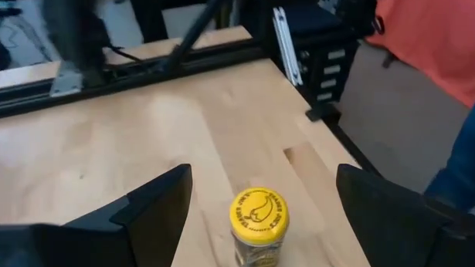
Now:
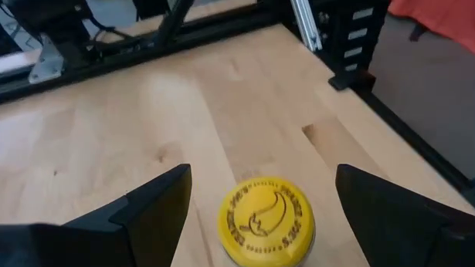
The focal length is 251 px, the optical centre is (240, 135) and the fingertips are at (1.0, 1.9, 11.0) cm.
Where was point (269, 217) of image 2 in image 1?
[262, 211]
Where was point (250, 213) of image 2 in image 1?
[251, 208]
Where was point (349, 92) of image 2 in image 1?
[321, 123]
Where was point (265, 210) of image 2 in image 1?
[260, 207]
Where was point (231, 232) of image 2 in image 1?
[239, 220]
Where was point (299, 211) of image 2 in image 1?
[280, 208]
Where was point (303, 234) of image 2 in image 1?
[282, 222]
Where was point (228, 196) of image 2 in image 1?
[235, 198]
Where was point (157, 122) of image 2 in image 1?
[165, 138]
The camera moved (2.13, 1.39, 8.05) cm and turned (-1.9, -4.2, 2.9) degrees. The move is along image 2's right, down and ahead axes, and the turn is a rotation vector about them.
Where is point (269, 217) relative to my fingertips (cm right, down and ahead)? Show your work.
In image 1: (262, 211)
Lens distortion: small
Without the rotation = (262, 211) rotated by (1.9, 4.2, -2.9) degrees = (284, 201)
Parallax in y = 201 - 217 = -16 px
Pixels from centre = 201 - 135 = 66 px
Depth = (focal length * move down - pixels from centre * move ahead) / parallax = (251 * 1.39 - 66 * 8.05) / (-16) = (348.89 - 531.3) / (-16) = -182.41 / (-16) = 11.4 cm
Right of the camera = (x - centre x) * depth / focal length = (269 - 240) * 11.4 / 251 = 1.3 cm
Down from the camera = (y - centre y) * depth / focal length = (217 - 135) * 11.4 / 251 = 3.7 cm
Offset = (right, down, depth) - fingertips = (1.3, 3.7, 11.4) - (1.0, 1.9, 11.0) = (0.3, 1.8, 0.4) cm
Between the fingers? no
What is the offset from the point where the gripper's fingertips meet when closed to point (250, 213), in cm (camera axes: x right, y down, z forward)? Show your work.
In image 1: (251, 208)
Lens distortion: small
Without the rotation = (251, 208) rotated by (1.9, 4.2, -2.9) degrees = (273, 198)
Parallax in x = 273 - 250 = 23 px
Pixels from centre = 273 - 240 = 33 px
Depth = (focal length * move right - pixels from centre * move ahead) / parallax = (251 * 2.13 - 33 * 8.05) / 23 = (534.63 - 265.65) / 23 = 268.98 / 23 = 11.7 cm
Right of the camera = (x - centre x) * depth / focal length = (250 - 240) * 11.7 / 251 = 0.5 cm
Down from the camera = (y - centre y) * depth / focal length = (213 - 135) * 11.7 / 251 = 3.6 cm
Offset = (right, down, depth) - fingertips = (0.5, 3.6, 11.7) - (1.0, 1.9, 11.0) = (-0.5, 1.7, 0.7) cm
Between the fingers? no
